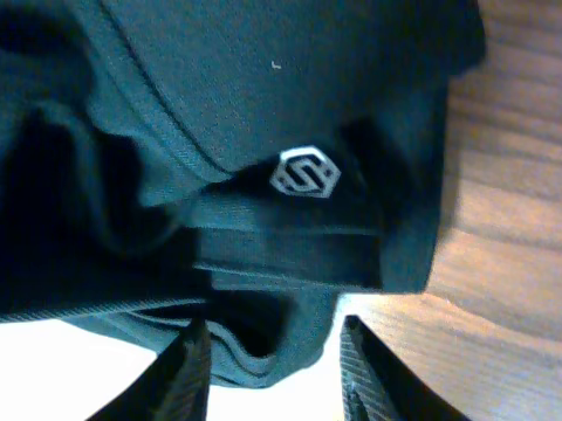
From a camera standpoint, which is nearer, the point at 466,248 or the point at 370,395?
the point at 370,395

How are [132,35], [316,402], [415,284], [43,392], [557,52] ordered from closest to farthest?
[132,35] < [557,52] < [415,284] < [316,402] < [43,392]

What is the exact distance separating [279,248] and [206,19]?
0.059 m

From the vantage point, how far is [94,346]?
0.742 feet

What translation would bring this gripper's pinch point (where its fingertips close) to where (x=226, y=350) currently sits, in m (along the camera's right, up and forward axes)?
(-0.016, -0.013, 0.034)

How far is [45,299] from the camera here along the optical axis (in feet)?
0.278

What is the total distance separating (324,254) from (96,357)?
19.9 cm

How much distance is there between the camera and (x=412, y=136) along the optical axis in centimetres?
10.4

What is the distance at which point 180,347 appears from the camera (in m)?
0.075

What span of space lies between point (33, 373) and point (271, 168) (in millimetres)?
269

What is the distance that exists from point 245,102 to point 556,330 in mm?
143

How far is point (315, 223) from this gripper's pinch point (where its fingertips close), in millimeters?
33

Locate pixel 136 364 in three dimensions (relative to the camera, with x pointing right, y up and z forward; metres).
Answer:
(-0.086, -0.092, 0.224)

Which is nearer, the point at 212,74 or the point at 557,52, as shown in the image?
the point at 212,74

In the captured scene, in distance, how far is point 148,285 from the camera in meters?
0.106

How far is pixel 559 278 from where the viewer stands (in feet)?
0.423

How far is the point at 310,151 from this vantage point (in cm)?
10.0

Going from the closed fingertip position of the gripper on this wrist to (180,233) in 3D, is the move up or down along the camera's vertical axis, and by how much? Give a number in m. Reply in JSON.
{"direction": "up", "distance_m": 0.028}

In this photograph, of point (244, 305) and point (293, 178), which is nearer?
point (293, 178)

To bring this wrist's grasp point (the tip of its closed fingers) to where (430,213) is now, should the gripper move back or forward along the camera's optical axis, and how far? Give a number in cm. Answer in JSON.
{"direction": "forward", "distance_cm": 1.7}

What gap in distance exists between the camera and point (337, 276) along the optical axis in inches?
3.94

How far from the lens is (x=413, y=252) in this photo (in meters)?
0.117

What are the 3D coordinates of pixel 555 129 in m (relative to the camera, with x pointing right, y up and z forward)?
(0.075, 0.022, 0.105)

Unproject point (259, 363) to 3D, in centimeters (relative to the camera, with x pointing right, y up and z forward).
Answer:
(-0.7, -5.2, 13.0)

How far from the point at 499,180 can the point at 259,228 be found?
0.075 meters

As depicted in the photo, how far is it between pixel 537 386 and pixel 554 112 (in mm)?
117

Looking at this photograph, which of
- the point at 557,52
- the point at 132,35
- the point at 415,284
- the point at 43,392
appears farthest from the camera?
the point at 43,392
